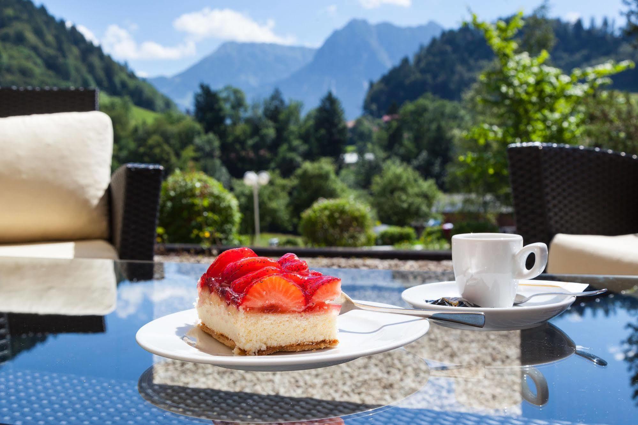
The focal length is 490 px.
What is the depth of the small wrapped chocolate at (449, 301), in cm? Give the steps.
Endpoints: (426, 302), (475, 304)
Actual size ≈ 6.9 cm
Apparent size = √((475 - 426)² + (304 - 302)²) = 49 px
Distance from the camera = focal length × actual size / apparent size = 490 × 6.9 / 49 = 69.0 cm
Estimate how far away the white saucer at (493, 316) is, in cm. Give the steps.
Endpoints: (402, 292), (584, 289)
Actual size ≈ 24.5 cm
Apparent size = √((584 - 402)² + (292 - 289)²) = 182 px
Distance from the camera = focal length × actual size / apparent size = 490 × 24.5 / 182 = 66.0 cm
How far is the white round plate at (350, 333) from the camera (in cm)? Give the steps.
Endpoints: (134, 335), (417, 339)
Actual size ≈ 31.0 cm
Apparent size = √((417 - 134)² + (339 - 335)²) = 283 px
Distance from the camera = focal length × actual size / apparent size = 490 × 31.0 / 283 = 53.7 cm
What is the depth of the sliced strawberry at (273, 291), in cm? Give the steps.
Endpoints: (242, 298), (305, 298)
Actual size ≈ 6.7 cm
Apparent size = 305 - 242 = 63 px
Distance from the camera = focal length × actual size / apparent size = 490 × 6.7 / 63 = 52.1 cm
